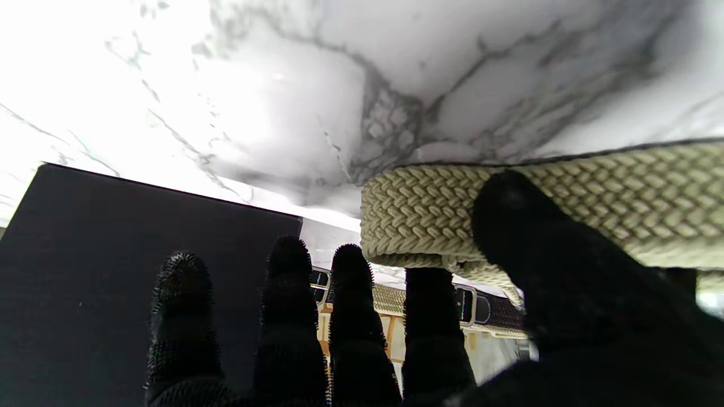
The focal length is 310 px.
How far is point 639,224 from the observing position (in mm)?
88

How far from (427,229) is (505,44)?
0.059m

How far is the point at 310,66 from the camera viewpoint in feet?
0.263

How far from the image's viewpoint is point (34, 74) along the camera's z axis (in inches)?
3.82

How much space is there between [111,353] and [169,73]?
135 millimetres

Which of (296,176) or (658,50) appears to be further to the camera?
(296,176)

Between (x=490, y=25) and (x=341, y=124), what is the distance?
5.1 centimetres

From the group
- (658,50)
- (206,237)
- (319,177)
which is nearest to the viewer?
(658,50)

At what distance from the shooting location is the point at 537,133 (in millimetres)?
92

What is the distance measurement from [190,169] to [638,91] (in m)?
0.166

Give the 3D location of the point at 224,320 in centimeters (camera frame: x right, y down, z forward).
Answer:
(-6.9, 6.0, 16.4)

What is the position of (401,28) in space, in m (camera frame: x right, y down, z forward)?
(0.010, -0.039, 0.067)

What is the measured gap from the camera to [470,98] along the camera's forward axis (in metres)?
0.083

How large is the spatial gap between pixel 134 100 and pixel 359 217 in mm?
117

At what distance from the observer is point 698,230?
3.25 inches

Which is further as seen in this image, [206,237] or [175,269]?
[206,237]

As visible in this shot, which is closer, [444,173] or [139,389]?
[444,173]

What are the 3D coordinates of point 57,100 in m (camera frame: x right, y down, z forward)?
(-0.107, -0.038, 0.109)

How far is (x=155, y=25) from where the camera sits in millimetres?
74

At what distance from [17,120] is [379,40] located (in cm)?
15.5

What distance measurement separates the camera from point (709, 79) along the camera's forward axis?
0.222ft

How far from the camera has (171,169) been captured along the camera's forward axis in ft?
0.497

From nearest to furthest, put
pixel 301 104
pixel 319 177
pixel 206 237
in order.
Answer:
pixel 301 104 → pixel 319 177 → pixel 206 237
